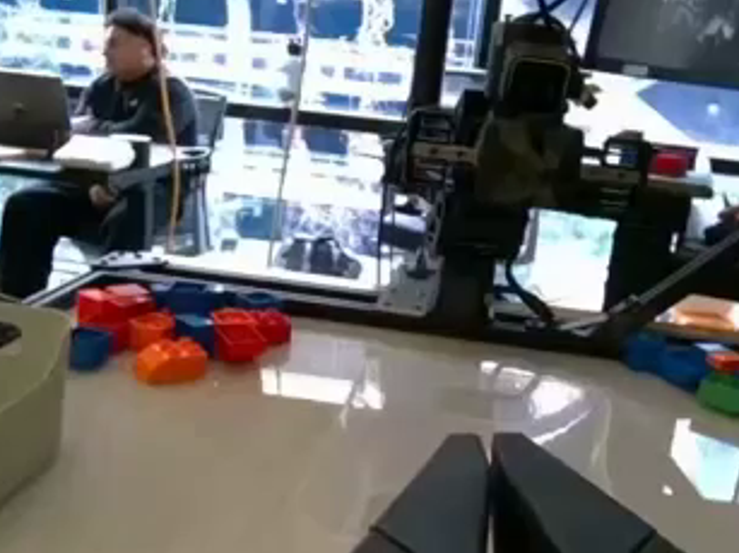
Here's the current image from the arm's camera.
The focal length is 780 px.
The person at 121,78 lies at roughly 279.1 cm from the camera.
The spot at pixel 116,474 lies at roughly 45.2 cm from the camera.
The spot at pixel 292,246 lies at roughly 352.9 cm from the camera.
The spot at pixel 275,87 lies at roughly 343.2 cm from the camera.
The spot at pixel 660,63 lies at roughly 111.2 cm from the camera.
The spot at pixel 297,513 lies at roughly 42.9 cm from the camera.
